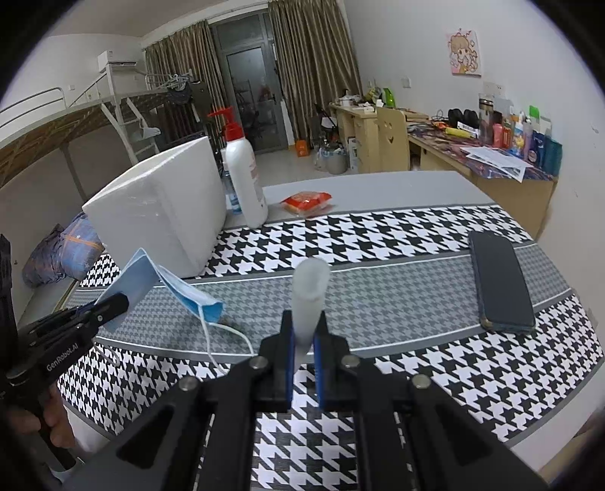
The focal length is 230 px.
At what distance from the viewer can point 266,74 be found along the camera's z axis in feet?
9.15

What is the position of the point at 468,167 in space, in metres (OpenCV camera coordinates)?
(0.461, -0.252, 0.488)

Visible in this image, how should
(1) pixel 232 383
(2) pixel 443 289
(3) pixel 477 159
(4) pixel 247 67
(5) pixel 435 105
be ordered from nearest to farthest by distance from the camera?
(1) pixel 232 383 < (2) pixel 443 289 < (3) pixel 477 159 < (5) pixel 435 105 < (4) pixel 247 67

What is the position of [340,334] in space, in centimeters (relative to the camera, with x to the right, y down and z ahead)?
(3.5, 7.2, 20.8)

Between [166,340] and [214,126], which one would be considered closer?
[166,340]

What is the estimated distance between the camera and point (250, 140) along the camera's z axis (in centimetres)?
351.2

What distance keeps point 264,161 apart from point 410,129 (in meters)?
2.81

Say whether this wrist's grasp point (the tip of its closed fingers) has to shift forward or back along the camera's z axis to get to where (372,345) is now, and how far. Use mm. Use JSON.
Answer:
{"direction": "forward", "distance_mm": 64}

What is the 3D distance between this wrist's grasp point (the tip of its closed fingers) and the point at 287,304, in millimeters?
118

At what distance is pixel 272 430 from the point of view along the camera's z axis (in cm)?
14.6

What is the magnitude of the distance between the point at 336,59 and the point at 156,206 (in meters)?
3.78

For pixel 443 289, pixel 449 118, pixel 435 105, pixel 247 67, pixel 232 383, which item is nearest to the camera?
pixel 232 383

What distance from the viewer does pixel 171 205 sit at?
0.24 meters

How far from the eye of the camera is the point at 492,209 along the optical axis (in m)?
0.32

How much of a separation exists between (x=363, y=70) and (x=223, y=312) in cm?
361.3

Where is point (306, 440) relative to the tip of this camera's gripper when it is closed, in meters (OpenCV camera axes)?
(0.001, 0.103, 0.007)

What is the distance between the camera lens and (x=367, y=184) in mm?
440

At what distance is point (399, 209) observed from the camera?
0.36m

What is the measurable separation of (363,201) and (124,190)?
368 millimetres

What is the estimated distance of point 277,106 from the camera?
123.99 inches

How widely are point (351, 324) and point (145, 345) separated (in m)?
0.24

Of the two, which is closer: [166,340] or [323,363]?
[323,363]

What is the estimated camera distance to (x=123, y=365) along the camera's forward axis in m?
0.20

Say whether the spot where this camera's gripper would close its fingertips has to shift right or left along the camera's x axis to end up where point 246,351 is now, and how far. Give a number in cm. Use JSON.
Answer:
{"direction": "left", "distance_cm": 5.6}

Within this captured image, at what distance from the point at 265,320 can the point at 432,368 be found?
0.17 metres

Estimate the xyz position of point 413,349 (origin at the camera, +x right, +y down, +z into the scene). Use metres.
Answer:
(0.099, 0.082, 0.180)

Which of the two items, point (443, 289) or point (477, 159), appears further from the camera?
point (477, 159)
